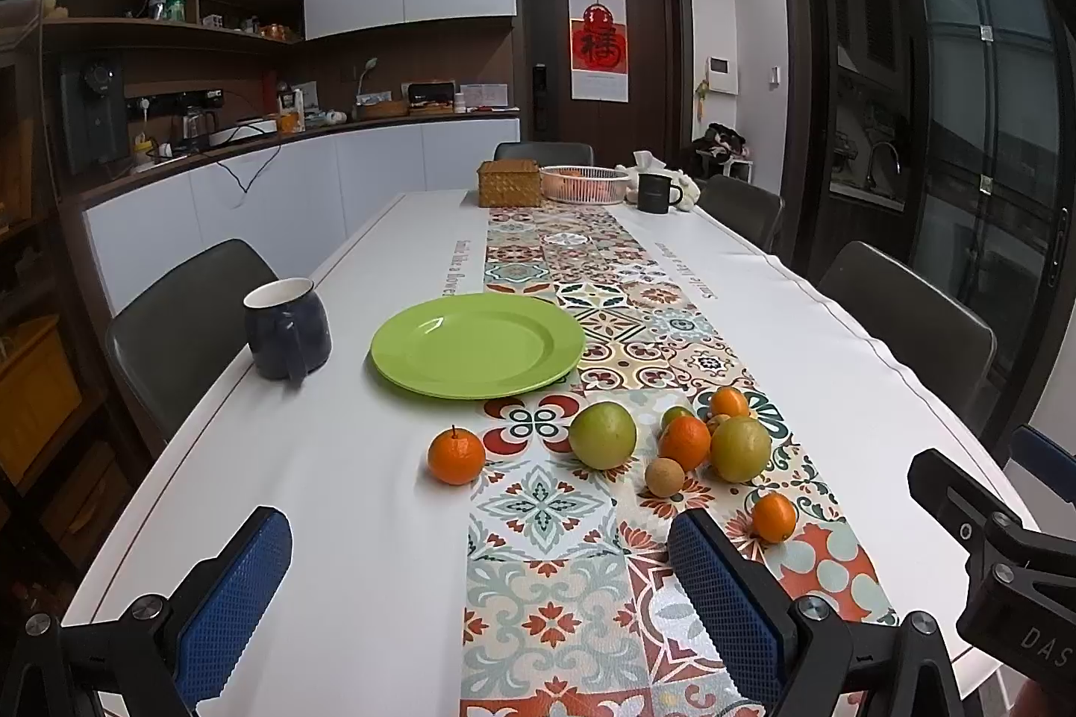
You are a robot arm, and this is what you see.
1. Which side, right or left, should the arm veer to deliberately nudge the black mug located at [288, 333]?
left
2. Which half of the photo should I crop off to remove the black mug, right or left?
left
